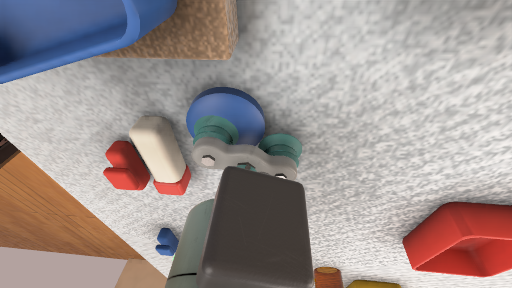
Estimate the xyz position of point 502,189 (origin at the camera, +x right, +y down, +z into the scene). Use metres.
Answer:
(0.216, 0.040, 0.185)

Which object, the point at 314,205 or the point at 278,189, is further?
the point at 314,205

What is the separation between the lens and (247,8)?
0.354 feet

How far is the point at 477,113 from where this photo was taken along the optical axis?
13.7 cm

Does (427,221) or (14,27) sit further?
(427,221)

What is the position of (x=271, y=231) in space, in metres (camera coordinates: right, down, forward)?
(0.005, 0.026, 0.064)

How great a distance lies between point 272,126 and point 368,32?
0.08 metres

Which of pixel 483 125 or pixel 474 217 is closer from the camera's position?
pixel 483 125

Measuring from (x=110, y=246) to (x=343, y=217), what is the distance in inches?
166.05

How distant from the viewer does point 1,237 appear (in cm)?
358.5

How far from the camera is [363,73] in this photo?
0.13 metres

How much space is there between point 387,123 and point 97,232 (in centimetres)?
384.8

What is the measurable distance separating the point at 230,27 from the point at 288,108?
68mm

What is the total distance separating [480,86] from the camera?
124 millimetres

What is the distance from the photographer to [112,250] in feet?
11.46

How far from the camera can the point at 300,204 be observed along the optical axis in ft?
0.24

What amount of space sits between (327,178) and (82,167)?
0.25m

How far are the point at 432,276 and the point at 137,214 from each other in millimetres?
478

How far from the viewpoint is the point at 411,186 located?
0.638 feet

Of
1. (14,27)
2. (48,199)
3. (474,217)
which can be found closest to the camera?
(14,27)

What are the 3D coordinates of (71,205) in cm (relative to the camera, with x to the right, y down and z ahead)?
(-210.8, 70.3, 242.2)

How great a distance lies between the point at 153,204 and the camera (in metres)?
0.27

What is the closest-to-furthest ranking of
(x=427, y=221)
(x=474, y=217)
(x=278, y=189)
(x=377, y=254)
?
(x=278, y=189) → (x=474, y=217) → (x=427, y=221) → (x=377, y=254)
